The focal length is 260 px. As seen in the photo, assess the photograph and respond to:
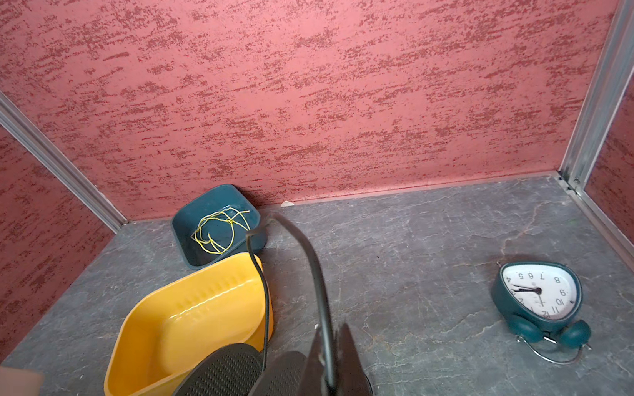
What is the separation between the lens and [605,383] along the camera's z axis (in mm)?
277

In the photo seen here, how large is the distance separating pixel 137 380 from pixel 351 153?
53.1 cm

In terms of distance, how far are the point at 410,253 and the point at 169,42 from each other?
56.2 centimetres

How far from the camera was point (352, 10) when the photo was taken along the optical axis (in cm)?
40.1

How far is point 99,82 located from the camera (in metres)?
0.556

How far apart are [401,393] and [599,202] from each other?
1.645 ft

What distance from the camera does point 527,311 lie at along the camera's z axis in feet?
0.985

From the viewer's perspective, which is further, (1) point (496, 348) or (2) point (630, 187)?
(2) point (630, 187)

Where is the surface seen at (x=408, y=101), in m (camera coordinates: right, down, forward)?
(0.174, -0.170, 0.478)

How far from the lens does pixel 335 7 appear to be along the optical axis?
1.319ft

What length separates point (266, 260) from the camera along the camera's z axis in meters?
0.551

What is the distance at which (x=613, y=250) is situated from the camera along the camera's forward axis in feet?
1.202

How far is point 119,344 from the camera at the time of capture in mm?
431

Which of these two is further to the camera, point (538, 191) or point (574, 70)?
point (538, 191)

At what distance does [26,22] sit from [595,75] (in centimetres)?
100.7

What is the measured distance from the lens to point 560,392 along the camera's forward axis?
0.284 meters

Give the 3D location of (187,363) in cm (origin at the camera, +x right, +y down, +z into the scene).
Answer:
(-20.8, 25.0, 43.6)

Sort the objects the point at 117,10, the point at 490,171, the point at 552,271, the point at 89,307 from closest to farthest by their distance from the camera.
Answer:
1. the point at 552,271
2. the point at 117,10
3. the point at 490,171
4. the point at 89,307

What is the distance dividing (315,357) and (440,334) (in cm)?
35.9

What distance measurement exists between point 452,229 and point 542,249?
13.2cm

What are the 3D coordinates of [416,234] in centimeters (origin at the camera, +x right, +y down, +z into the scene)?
(19.0, 6.4, 48.8)

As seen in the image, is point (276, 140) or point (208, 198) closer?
point (276, 140)

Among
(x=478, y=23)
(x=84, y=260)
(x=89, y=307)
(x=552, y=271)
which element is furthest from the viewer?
(x=84, y=260)
